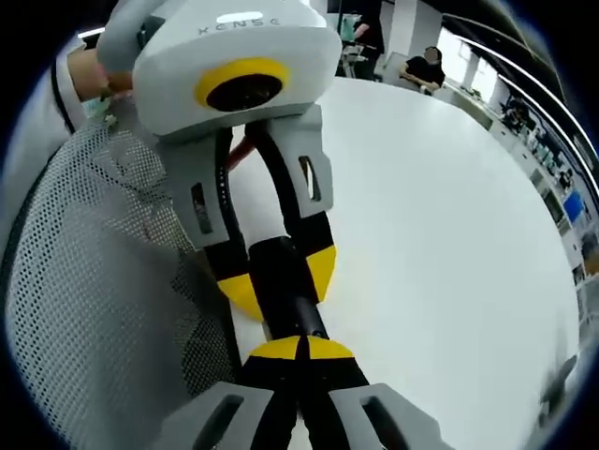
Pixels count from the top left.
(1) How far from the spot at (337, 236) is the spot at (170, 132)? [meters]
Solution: 0.162 m.
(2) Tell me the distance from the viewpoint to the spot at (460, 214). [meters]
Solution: 0.214 m.
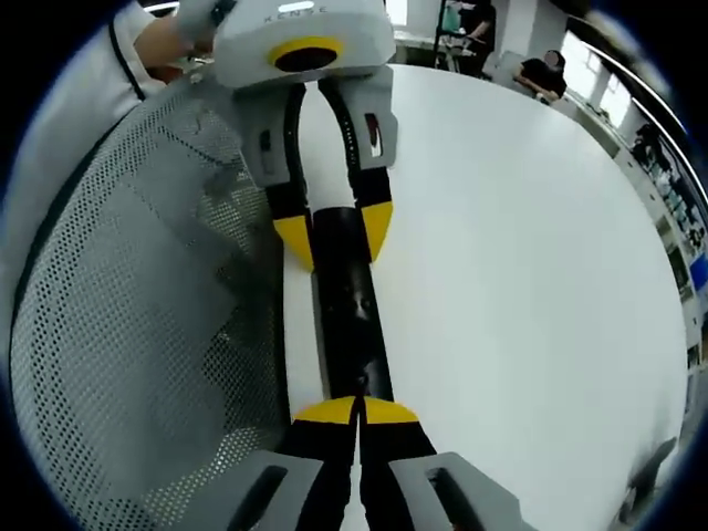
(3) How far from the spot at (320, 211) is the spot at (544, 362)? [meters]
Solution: 0.233 m.
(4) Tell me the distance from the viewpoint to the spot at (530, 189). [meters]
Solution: 0.221 m.
